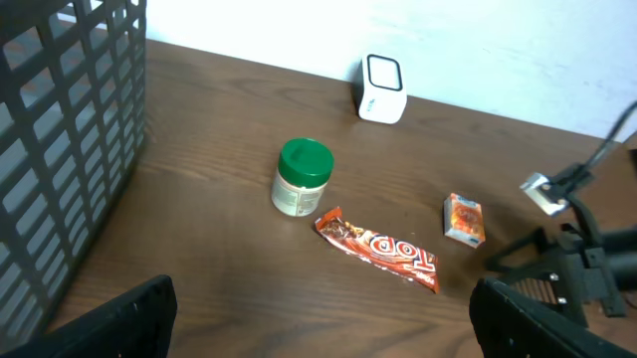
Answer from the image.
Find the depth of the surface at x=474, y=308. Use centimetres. roughly 9.2 cm
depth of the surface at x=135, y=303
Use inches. roughly 3.1 in
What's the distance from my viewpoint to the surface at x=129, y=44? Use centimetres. roughly 27.7 cm
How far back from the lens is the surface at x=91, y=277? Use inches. roughly 12.2 in
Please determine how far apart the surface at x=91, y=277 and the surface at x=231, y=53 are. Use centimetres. roughly 48.7 cm
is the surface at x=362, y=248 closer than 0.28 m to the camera no
